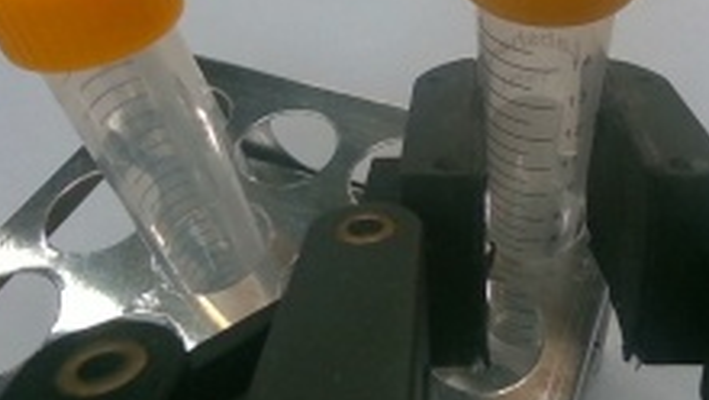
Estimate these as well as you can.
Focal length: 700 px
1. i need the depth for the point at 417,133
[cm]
8.2 cm
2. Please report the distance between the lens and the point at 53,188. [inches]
5.5 in
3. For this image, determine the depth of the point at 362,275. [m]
0.068 m
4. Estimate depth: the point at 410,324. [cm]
6.2 cm
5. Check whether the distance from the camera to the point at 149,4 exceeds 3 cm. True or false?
true
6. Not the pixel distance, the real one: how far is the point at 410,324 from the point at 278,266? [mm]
47 mm
